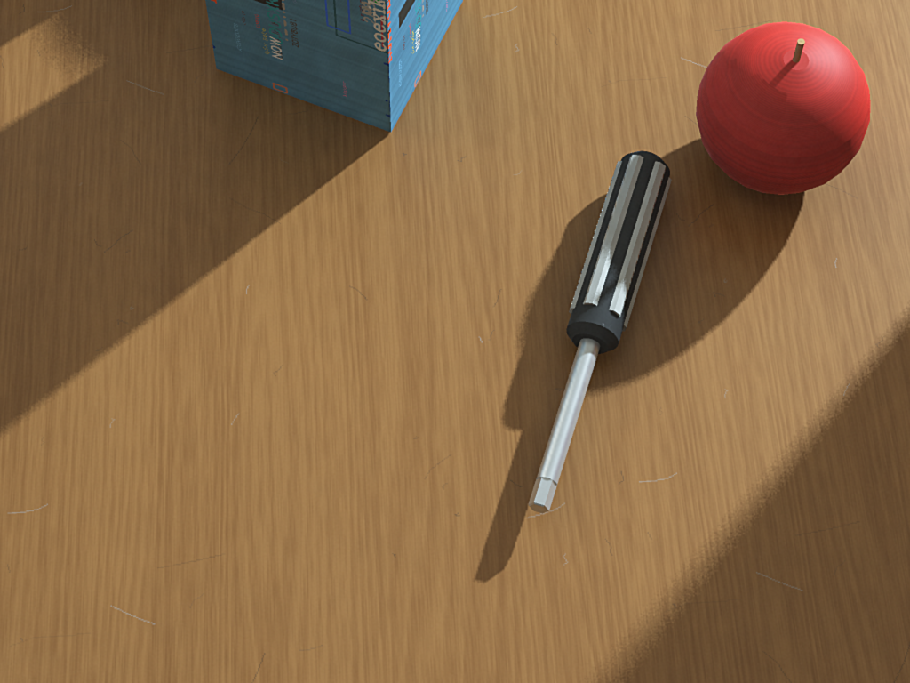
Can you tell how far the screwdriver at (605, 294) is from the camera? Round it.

The camera is separated from the screwdriver at (605, 294) by 25 inches.

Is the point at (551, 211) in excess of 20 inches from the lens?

yes

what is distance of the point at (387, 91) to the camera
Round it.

From the viewpoint of this photo, the point at (387, 91) is 27 inches away.

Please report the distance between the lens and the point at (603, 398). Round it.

Measured from the camera, the point at (603, 398) is 26 inches away.

